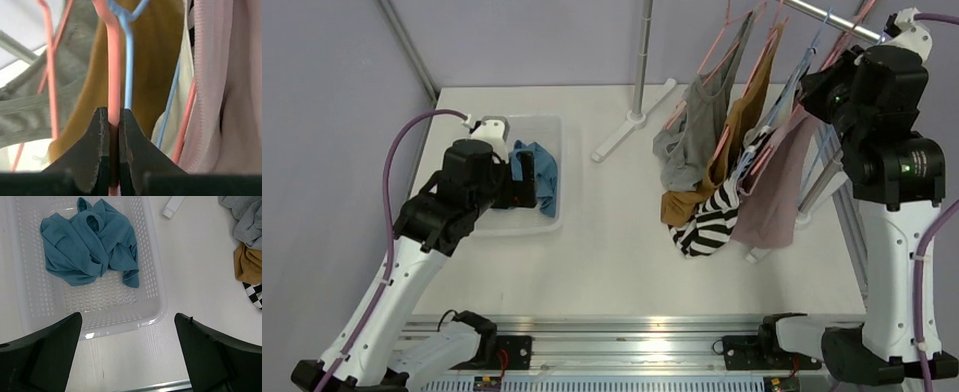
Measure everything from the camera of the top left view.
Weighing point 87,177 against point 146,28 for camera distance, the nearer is point 87,177.
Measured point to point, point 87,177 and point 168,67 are 13.2 in apart.
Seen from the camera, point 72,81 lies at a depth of 15.5 in.
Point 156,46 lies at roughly 14.7 in from the camera.
